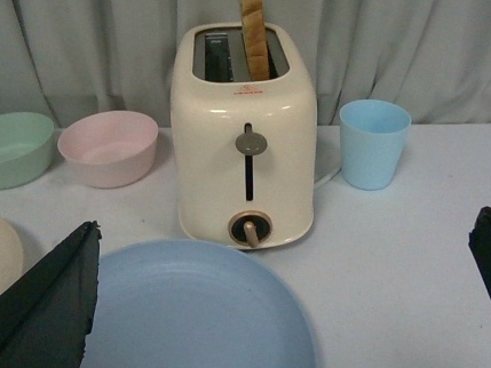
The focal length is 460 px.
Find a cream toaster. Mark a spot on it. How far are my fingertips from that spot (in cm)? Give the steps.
Where the fingertips would meet: at (266, 224), depth ~ 10.0 cm
Cream toaster: at (244, 133), depth ~ 35.4 cm
Ahead = object depth - fingertip depth = 35.4 - 10.0 = 25.4 cm
Right of the fingertips ~ 0.3 cm
Down from the fingertips ~ -1.4 cm
Total distance = sqrt(ahead**2 + right**2 + down**2) = sqrt(25.4**2 + 0.3**2 + (-1.4)**2) = 25.4 cm
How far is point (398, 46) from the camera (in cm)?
54.8
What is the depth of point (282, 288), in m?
0.37
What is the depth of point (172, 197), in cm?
51.2
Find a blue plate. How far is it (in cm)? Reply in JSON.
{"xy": [196, 317], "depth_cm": 36.9}
